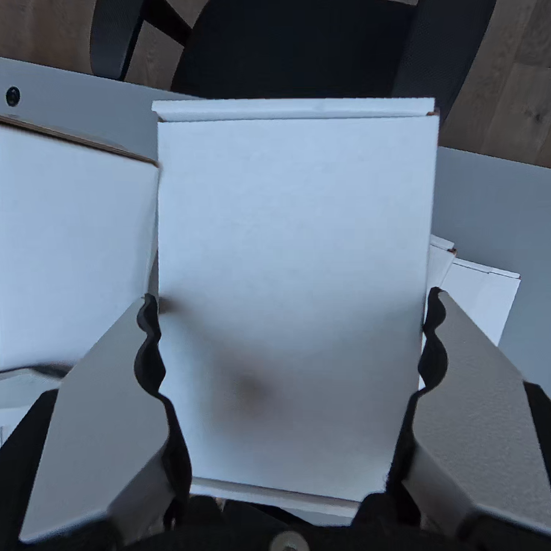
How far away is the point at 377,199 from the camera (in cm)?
12.3

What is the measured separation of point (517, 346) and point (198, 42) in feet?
2.711

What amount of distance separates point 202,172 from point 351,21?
751 mm

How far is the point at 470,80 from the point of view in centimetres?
113.0

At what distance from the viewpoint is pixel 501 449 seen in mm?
63

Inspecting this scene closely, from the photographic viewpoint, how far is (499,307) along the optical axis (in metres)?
0.385

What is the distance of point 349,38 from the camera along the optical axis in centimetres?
71.2

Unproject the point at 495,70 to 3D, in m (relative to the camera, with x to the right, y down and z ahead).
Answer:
(0.686, -0.623, 1.110)

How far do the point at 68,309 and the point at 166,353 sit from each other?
4.3cm

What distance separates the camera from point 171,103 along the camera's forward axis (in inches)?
5.29

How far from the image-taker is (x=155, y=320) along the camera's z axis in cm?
12.5

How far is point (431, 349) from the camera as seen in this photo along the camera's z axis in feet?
0.313

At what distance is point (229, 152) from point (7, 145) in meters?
0.070

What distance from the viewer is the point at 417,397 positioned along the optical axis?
0.076 m

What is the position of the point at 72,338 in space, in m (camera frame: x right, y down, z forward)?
(-0.084, 0.028, 0.147)

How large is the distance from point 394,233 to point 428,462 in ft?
0.264

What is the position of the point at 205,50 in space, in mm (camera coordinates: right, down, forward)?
(-140, -457, 786)
